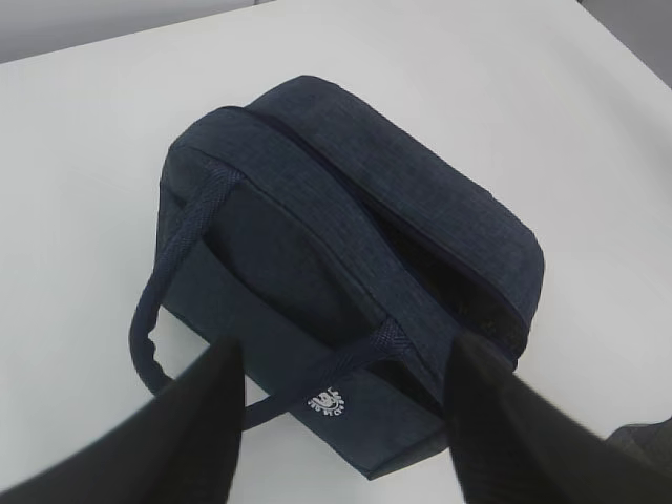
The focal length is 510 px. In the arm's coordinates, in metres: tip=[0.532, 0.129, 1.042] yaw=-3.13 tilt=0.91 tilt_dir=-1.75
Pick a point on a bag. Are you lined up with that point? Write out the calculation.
Bag: at (320, 242)
Spot straight below the gripper: (238, 475)
Offset right in the image ≈ 0.011 m
Offset up in the image ≈ 0.083 m
Image right, in the arm's axes = (cos(yaw), sin(yaw)) = (cos(-3.13), sin(-3.13)) = (-1.000, -0.012)
Image up, in the arm's axes = (-sin(yaw), cos(yaw)) = (0.012, -1.000)
Move = offset right · image right + offset up · image up = 0.011 · (-1.000, -0.012) + 0.083 · (0.012, -1.000) = (-0.010, -0.083) m
Goal = tip + move = (0.532, 0.129) + (-0.010, -0.083) = (0.522, 0.046) m
Length of the move = √((-0.010)² + (-0.083)²) = 0.084 m
Lined up (within 0.02 m)? 0.084 ≥ 0.02, so no
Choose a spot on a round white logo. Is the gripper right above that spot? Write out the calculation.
Round white logo: at (330, 403)
Spot straight below the gripper: (238, 475)
Offset right in the image ≈ 0.047 m
Offset up in the image ≈ 0.037 m
Image right, in the arm's axes = (cos(yaw), sin(yaw)) = (cos(-3.13), sin(-3.13)) = (-1.000, -0.012)
Image up, in the arm's axes = (-sin(yaw), cos(yaw)) = (0.012, -1.000)
Move = offset right · image right + offset up · image up = 0.047 · (-1.000, -0.012) + 0.037 · (0.012, -1.000) = (-0.047, -0.038) m
Goal = tip + move = (0.532, 0.129) + (-0.047, -0.038) = (0.485, 0.091) m
Length of the move = √((-0.047)² + (-0.038)²) = 0.060 m
Lined up (within 0.02 m)? 0.060 ≥ 0.02, so no
